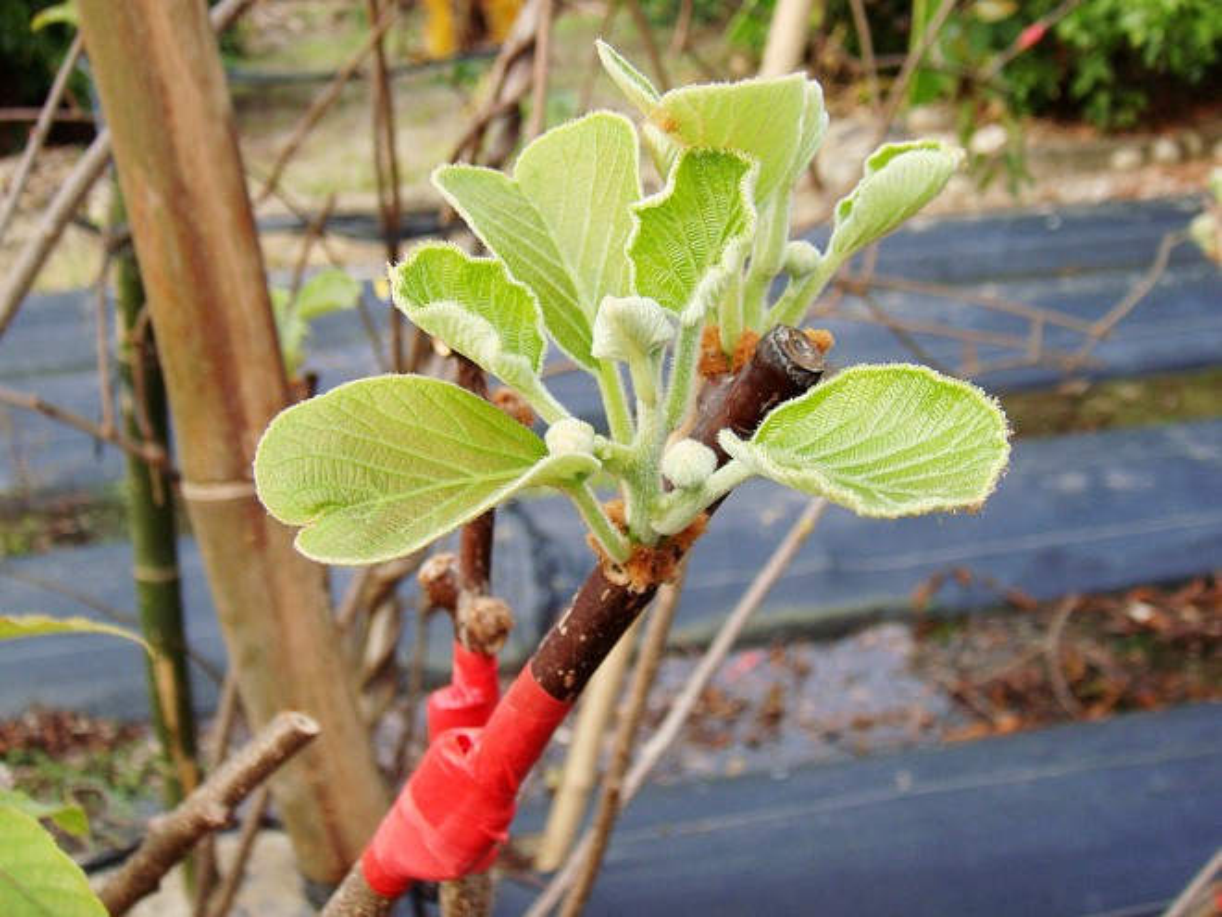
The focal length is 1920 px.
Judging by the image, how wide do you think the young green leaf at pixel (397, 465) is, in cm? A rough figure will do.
3 centimetres.
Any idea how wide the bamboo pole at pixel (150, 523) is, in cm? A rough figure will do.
2 centimetres.
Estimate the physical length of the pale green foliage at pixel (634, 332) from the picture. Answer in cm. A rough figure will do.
14 centimetres.
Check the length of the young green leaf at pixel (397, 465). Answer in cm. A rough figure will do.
6 centimetres.
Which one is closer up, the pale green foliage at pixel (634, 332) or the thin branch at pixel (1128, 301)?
The pale green foliage.
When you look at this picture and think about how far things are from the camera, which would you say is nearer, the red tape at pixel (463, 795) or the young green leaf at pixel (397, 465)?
The young green leaf.
